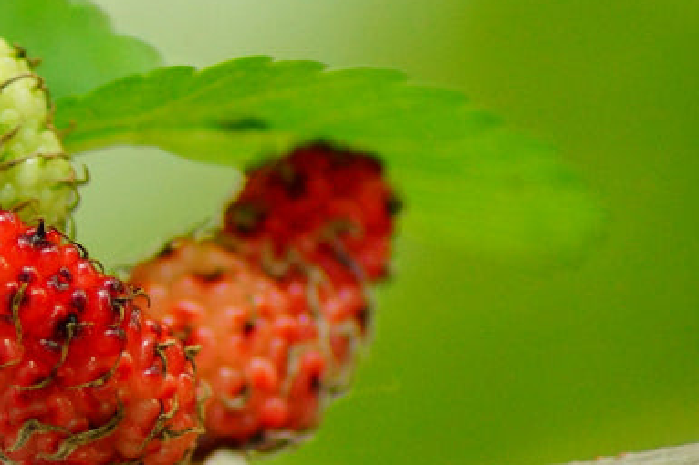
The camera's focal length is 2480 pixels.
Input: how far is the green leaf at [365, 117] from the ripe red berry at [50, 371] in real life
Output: about 3.8 centimetres
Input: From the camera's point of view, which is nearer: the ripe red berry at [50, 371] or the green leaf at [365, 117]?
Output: the ripe red berry
